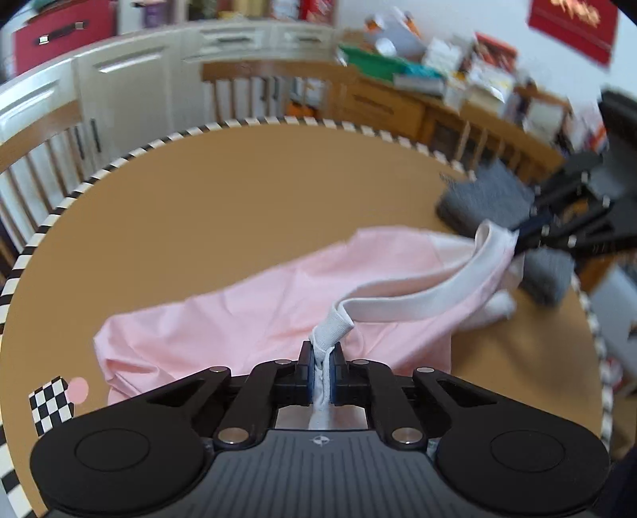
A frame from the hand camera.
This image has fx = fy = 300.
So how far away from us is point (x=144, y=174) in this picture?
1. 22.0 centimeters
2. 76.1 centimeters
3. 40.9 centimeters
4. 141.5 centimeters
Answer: 3
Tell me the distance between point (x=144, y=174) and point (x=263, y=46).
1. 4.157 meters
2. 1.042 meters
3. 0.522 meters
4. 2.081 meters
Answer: 2
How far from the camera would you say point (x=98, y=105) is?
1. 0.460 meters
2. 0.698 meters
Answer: 2
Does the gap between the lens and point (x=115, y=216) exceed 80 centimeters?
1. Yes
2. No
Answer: 2
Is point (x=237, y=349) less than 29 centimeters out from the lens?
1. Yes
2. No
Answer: 1
